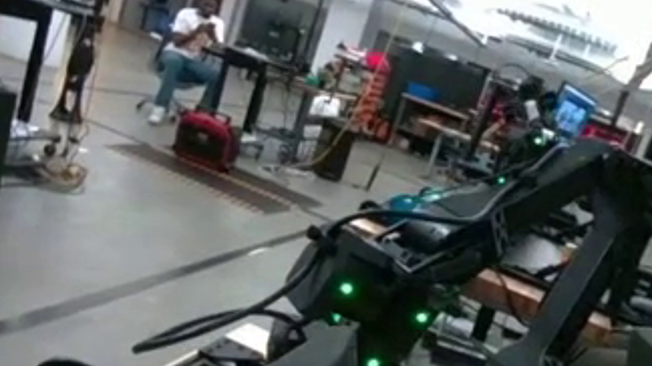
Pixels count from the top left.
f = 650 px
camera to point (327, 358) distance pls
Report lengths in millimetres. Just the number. 89
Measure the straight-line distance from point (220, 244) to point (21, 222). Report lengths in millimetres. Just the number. 990
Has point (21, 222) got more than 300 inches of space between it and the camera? No
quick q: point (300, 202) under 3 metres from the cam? No
